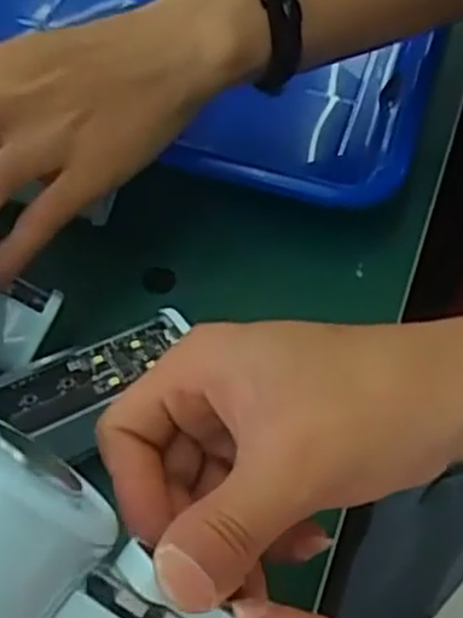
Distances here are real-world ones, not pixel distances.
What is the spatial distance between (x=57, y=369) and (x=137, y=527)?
9.2 cm

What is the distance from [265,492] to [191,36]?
198 millimetres

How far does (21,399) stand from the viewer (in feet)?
0.947

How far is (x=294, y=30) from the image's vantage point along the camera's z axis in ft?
1.138

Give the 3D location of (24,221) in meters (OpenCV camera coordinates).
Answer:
(-0.075, -0.031, 0.304)

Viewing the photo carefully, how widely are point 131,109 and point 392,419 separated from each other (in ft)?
0.545

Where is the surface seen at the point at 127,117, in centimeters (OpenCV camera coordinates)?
(-3.9, -7.1, 32.1)

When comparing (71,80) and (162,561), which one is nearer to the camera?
(162,561)

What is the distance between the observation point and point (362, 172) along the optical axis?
39.7cm

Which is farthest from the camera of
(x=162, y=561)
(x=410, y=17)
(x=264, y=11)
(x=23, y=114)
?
(x=410, y=17)

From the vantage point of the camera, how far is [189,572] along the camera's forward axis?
7.86 inches

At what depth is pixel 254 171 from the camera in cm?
38.3

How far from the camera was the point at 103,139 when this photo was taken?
319 millimetres

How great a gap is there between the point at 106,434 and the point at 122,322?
0.143 meters

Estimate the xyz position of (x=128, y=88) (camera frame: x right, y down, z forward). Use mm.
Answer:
(-39, -82, 324)

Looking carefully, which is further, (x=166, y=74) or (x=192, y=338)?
(x=166, y=74)

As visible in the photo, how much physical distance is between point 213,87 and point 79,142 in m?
0.062

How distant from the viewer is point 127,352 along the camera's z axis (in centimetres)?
31.2

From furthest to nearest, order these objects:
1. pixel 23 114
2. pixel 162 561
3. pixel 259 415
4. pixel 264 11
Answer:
pixel 264 11
pixel 23 114
pixel 259 415
pixel 162 561

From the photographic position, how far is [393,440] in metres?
0.220

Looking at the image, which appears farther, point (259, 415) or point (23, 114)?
point (23, 114)

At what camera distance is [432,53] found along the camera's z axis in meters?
0.451
